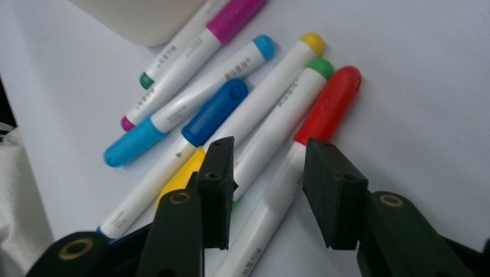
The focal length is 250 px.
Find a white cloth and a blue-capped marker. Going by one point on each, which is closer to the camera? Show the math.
White cloth: at (26, 237), depth ≈ 26.1 cm
Blue-capped marker: at (229, 97), depth ≈ 14.9 cm
Depths: 14.9 < 26.1
Closer: blue-capped marker
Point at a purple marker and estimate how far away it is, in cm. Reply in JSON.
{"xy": [220, 25], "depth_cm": 16.2}
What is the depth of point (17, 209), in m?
0.271
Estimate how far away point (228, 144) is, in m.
0.097
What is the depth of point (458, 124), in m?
0.115
